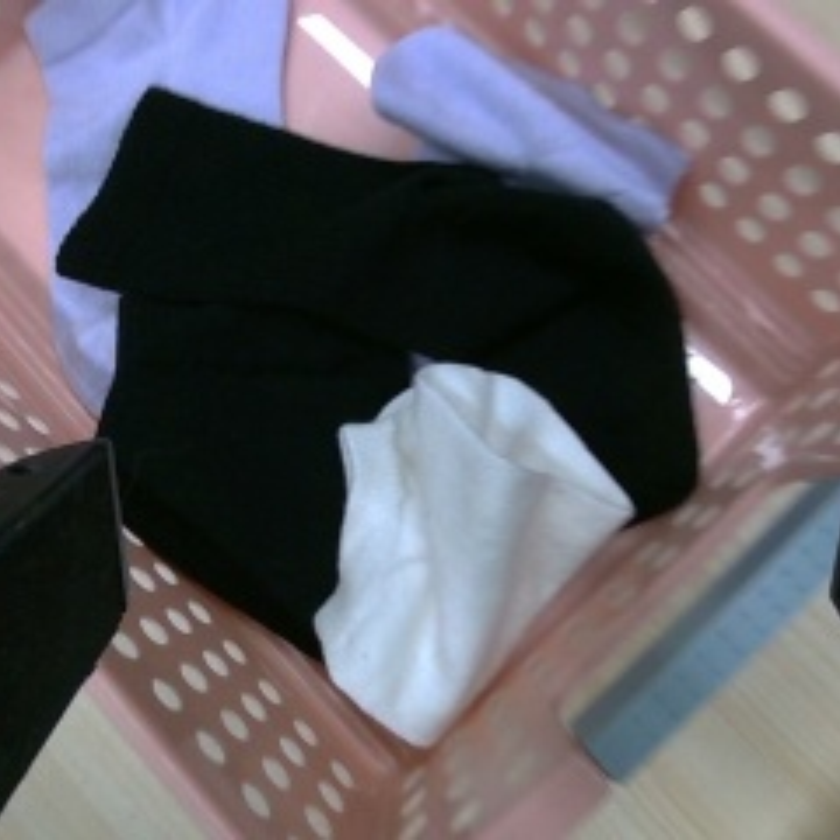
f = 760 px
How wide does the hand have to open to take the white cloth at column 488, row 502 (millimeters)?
92 millimeters
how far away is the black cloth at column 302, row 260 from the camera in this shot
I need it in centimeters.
21.7 centimeters
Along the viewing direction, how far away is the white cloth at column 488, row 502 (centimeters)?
18.8 centimeters
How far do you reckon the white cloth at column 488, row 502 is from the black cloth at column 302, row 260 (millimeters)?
87 millimeters
